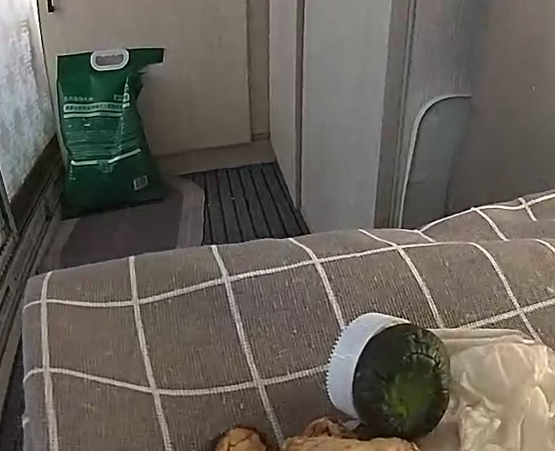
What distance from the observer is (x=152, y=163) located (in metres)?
1.305

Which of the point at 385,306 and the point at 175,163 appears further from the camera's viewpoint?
the point at 175,163

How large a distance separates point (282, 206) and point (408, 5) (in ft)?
2.586

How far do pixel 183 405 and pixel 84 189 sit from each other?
121.4 cm

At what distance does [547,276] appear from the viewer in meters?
0.180

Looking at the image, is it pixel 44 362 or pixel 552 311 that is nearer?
pixel 44 362

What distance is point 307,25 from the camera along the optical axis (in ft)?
2.845

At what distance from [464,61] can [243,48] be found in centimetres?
91.8

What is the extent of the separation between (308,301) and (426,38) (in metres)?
0.403

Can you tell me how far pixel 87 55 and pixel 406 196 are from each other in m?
1.004

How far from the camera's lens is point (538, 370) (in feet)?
0.433

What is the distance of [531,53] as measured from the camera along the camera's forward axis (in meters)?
0.366

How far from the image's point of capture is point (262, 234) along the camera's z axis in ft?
3.683

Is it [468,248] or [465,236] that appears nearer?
[468,248]

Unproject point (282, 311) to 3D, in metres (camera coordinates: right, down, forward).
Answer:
(0.001, 0.028, 0.169)

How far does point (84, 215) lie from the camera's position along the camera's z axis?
49.77 inches

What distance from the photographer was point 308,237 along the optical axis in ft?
0.679

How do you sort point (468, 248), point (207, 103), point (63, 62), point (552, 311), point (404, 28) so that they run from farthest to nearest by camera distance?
1. point (207, 103)
2. point (63, 62)
3. point (404, 28)
4. point (468, 248)
5. point (552, 311)

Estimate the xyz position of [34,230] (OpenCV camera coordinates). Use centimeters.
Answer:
(-55.3, -2.0, 108.6)

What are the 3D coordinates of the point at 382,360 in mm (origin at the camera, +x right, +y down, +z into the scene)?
(26, 33, 122)

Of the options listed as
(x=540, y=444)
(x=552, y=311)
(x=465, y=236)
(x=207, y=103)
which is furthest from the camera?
(x=207, y=103)

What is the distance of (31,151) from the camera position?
4.117 feet

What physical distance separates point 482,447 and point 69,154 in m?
1.281
